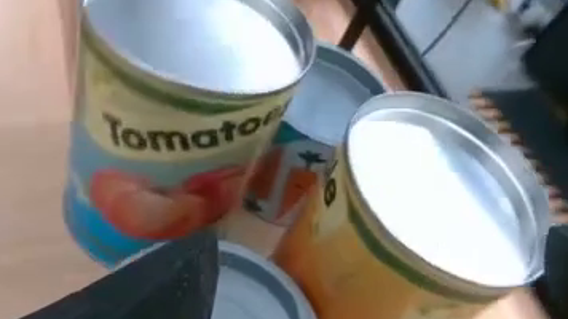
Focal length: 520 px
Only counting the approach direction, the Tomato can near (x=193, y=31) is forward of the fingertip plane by 55 mm.
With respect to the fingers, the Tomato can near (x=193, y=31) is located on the left.
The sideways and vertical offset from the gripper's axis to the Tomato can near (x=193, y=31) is 53 mm to the left and 37 mm up.
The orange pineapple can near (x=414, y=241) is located 25 mm from the end effector's fingertips.
